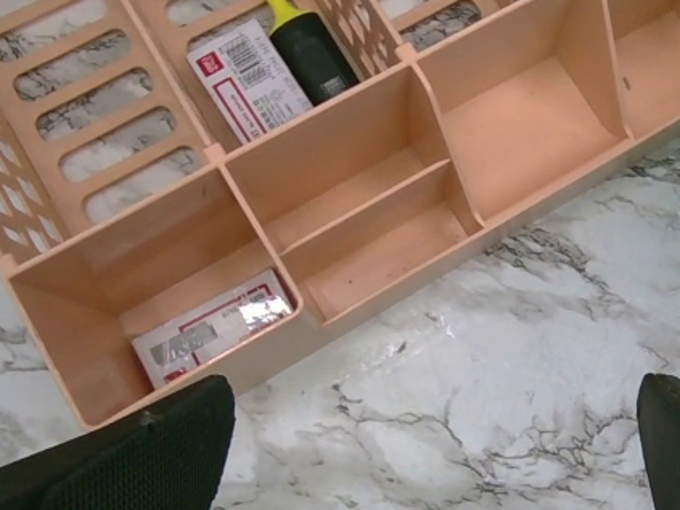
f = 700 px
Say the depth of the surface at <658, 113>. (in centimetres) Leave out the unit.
34.0
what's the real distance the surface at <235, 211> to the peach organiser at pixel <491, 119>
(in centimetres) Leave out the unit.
12.3
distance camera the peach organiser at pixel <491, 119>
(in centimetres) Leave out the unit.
32.4
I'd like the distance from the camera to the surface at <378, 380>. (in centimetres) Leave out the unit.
32.6
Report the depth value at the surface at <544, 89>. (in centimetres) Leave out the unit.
32.4
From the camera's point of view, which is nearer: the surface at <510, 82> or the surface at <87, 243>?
surface at <87, 243>
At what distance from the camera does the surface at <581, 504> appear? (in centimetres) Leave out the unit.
30.2
